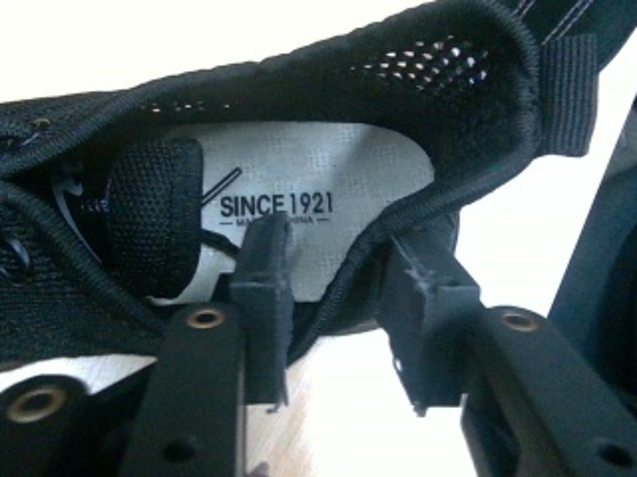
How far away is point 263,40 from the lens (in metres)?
0.209

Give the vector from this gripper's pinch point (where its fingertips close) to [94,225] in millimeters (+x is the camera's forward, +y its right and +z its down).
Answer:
(3, -66, -11)

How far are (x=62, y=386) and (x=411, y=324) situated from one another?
60 millimetres

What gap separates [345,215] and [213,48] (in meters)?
0.118

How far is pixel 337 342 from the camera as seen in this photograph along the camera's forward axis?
0.603ft

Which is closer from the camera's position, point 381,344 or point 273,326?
point 273,326

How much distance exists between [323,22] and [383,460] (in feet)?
0.662

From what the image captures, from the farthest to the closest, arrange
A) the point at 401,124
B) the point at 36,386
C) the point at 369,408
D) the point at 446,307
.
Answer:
1. the point at 369,408
2. the point at 401,124
3. the point at 446,307
4. the point at 36,386

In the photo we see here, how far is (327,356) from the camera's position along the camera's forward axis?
182mm

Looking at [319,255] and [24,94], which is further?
[24,94]

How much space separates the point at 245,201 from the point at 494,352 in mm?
101

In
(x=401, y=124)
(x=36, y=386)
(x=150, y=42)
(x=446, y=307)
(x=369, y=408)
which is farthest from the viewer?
(x=150, y=42)

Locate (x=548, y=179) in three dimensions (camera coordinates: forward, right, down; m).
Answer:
(0.206, 0.107, -0.027)

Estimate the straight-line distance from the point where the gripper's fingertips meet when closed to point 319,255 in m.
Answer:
0.033

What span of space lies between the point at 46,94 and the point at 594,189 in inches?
10.17

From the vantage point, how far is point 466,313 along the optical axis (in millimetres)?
80

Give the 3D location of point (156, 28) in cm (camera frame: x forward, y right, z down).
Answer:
(20.5, -7.9, -10.2)

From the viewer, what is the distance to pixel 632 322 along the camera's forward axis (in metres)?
0.229

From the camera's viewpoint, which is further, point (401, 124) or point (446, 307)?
point (401, 124)

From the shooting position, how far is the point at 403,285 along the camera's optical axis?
0.087 meters

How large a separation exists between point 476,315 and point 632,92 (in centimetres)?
20.9

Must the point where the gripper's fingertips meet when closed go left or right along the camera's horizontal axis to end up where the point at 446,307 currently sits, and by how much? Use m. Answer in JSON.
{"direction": "right", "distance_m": 0.019}

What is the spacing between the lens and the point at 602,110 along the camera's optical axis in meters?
0.216

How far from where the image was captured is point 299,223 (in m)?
0.148

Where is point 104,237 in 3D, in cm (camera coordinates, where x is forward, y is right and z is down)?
(11.9, -6.0, 0.0)

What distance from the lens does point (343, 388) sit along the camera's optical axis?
180 mm

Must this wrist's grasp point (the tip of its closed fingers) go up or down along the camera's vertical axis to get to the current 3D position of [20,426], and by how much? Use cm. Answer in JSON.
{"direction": "down", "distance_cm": 1.6}
